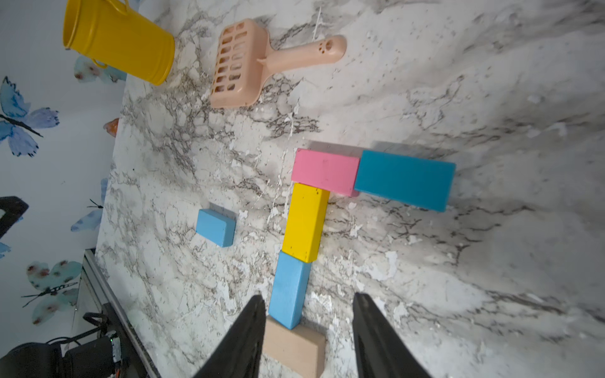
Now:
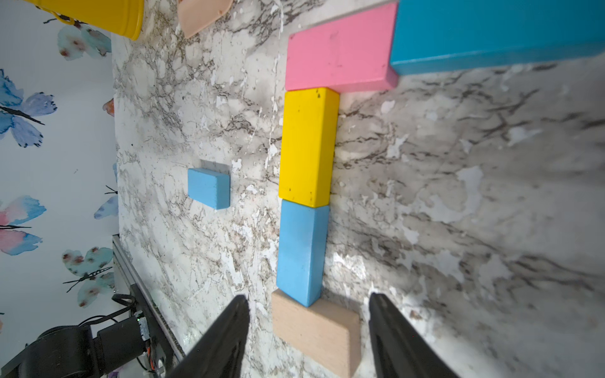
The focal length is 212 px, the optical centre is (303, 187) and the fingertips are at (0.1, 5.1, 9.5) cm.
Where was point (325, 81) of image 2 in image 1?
[318, 185]
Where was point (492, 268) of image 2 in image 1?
[400, 310]
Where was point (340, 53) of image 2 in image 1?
[328, 172]
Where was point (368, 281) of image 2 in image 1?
[332, 313]
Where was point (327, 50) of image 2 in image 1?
[321, 168]
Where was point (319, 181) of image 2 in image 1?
[312, 246]
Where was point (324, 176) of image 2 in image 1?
[316, 243]
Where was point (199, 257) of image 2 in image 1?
[194, 283]
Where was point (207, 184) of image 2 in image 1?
[217, 226]
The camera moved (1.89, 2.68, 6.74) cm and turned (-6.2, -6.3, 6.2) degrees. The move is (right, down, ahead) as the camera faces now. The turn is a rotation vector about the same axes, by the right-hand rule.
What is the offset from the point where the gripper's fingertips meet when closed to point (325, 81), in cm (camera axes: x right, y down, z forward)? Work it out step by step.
Same point in image 1: (318, 185)
Lens distortion: small, but non-square pixels can throw off triangulation
Depth ≈ 10.8 cm
Right of the camera ≈ 1.1 cm
Down from the camera ≈ -5.1 cm
From the fingertips = (right, down, depth) - fingertips = (1.1, -5.1, 10.8) - (0.1, 5.1, 9.5) = (1.0, -10.2, 1.3) cm
Between the fingers? no
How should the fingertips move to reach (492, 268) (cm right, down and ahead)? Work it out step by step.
Same point in image 1: (400, 310)
Lens distortion: small
Without the rotation = (400, 310) rotated by (6.2, 6.3, -6.2) degrees = (435, 275)
Disparity in x = 435 - 492 = -57 px
Pixels from centre = 435 - 303 = 132 px
Depth = (focal length · move right - pixels from centre · move ahead) / disparity = (212 · 1.89 - 132 · 6.74) / (-57) = (400.68 - 889.68) / (-57) = -489 / (-57) = 8.6 cm
Right of the camera ≈ 7.7 cm
Down from the camera ≈ 3.1 cm
From the fingertips = (right, down, depth) - fingertips = (7.7, 3.1, 8.6) - (0.1, 5.1, 9.5) = (7.6, -2.0, -0.9) cm
Between the fingers? no
